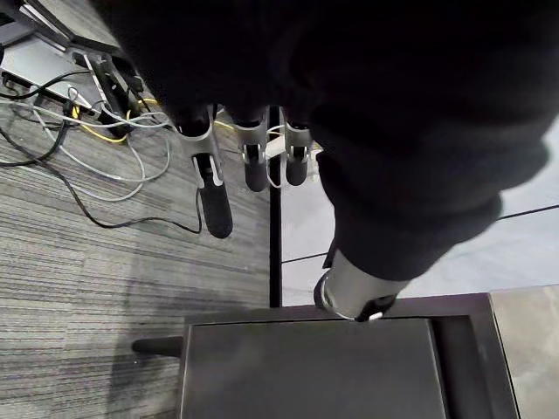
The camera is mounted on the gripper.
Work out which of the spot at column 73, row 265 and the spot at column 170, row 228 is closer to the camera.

The spot at column 73, row 265

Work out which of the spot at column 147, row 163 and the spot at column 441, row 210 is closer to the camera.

The spot at column 441, row 210

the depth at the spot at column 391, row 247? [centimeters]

6.8 cm

